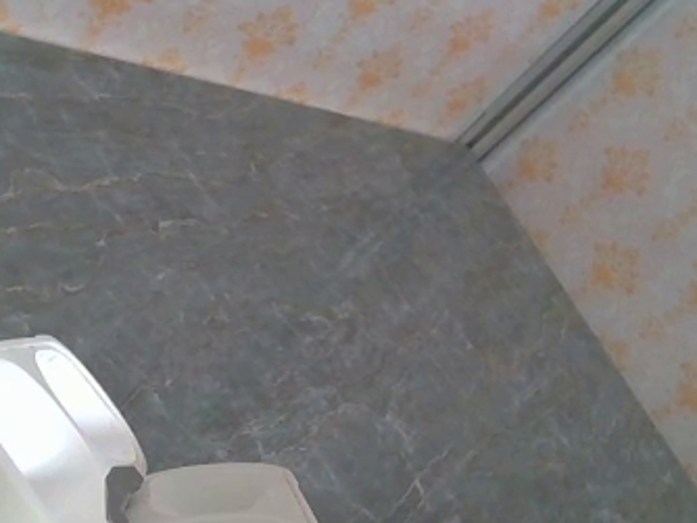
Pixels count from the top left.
- Depth reading at pixel (587, 219)?
- Around 34.6 in
- Which is nearer to the camera, would you say: pixel (430, 167) or pixel (497, 171)?
- Pixel (430, 167)
- Depth comparison between pixel (11, 332) and pixel (389, 305): which is farther?
- Pixel (389, 305)
- How far does pixel (113, 184) lie from the point of view of this shot?
- Around 18.9 in
- Compute the depth of pixel (568, 386) in camera coordinates.
- Around 27.7 in
